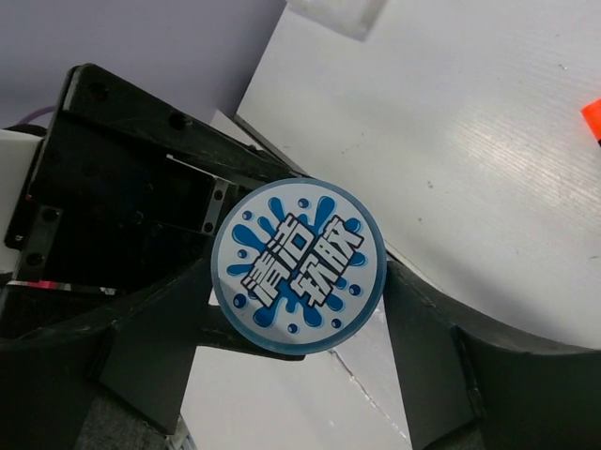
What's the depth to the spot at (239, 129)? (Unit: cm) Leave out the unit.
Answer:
64.3
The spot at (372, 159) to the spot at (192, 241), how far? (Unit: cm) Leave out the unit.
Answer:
31.9
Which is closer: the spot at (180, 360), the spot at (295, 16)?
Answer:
spot at (180, 360)
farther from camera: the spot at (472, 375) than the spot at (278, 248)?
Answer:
no
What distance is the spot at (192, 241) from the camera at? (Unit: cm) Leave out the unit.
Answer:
19.6
